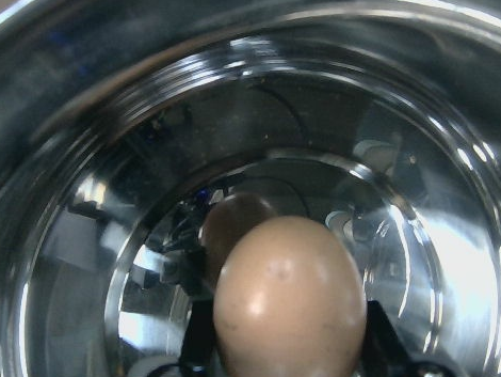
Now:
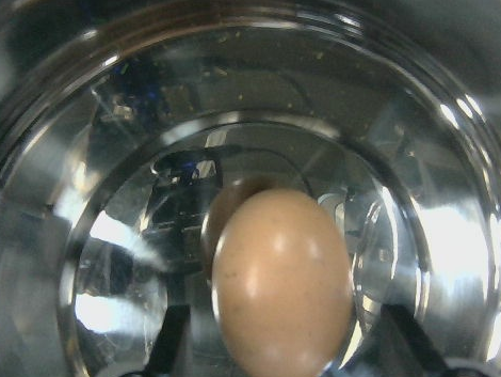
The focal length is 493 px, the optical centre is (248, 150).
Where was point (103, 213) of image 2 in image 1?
[144, 246]
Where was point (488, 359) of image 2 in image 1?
[499, 372]
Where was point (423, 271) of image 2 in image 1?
[437, 292]
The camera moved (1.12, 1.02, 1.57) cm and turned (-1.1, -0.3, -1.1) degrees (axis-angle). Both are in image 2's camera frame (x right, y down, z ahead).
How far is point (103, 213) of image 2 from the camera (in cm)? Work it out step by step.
Match in image 1: (144, 246)
Lens distortion: small
With the camera's turn undone = (144, 246) rotated by (1.1, 0.3, 1.1) degrees = (145, 234)
Parallax in x = 145 - 103 = 42 px
Pixels from centre = 145 - 248 = -103 px
Depth = (focal length * move right - pixels from centre * move ahead) / parallax = (493 * 1.12 - (-103) * 1.57) / 42 = (552.16 - (-161.71)) / 42 = 713.87 / 42 = 17.0 cm
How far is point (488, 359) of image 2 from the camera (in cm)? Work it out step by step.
Match in image 1: (499, 372)
Lens distortion: small
With the camera's turn undone = (499, 372) rotated by (1.1, 0.3, 1.1) degrees = (496, 366)
Parallax in x = 496 - 488 = 8 px, too small to triangulate
Depth by eye ~ 18.5 cm
